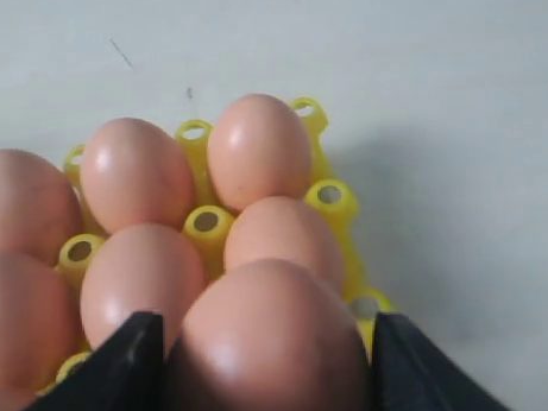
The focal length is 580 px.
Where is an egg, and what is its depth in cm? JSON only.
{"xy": [266, 404], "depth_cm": 9.8}
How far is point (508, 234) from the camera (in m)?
0.257
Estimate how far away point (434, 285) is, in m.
0.248
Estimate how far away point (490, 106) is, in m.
0.294
